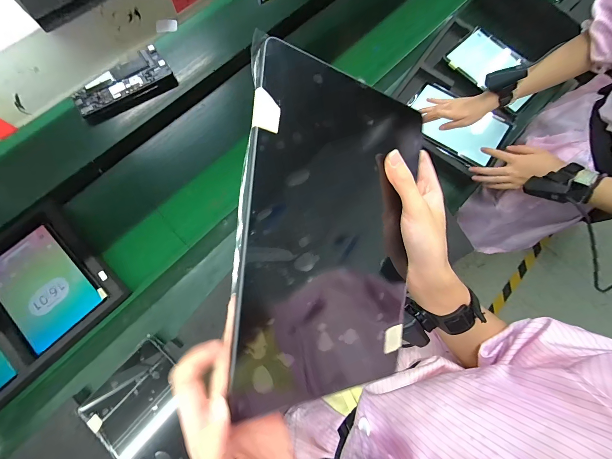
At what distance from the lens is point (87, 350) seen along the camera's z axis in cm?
54.2

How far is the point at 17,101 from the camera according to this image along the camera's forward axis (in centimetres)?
20.6

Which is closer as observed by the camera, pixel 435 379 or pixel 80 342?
pixel 435 379

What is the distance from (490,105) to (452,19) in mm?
412

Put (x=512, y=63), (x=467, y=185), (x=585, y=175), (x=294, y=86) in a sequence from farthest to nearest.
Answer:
1. (x=512, y=63)
2. (x=467, y=185)
3. (x=585, y=175)
4. (x=294, y=86)

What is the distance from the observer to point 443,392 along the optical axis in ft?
0.81

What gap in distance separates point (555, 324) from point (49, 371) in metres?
0.82

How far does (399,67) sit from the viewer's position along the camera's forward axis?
2.611 feet

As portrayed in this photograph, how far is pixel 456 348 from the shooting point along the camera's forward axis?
13.52 inches

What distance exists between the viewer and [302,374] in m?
0.32

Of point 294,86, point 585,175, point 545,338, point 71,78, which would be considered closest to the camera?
point 294,86

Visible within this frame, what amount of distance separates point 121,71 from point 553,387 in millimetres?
1050

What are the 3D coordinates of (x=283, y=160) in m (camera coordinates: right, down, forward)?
(-0.015, -0.047, 0.182)

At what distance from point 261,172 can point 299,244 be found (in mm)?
58

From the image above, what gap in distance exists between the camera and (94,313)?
0.56 m

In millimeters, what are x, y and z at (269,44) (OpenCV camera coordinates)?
(-23, -119, 173)

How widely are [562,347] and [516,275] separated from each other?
1.48 m

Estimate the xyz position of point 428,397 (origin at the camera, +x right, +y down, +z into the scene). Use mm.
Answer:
(115, 157, 252)

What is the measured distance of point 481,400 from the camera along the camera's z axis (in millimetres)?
222

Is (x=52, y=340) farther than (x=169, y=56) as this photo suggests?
No

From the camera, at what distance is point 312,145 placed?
0.20 meters

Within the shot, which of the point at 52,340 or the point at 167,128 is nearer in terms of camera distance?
the point at 52,340

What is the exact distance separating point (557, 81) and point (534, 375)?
84.4cm
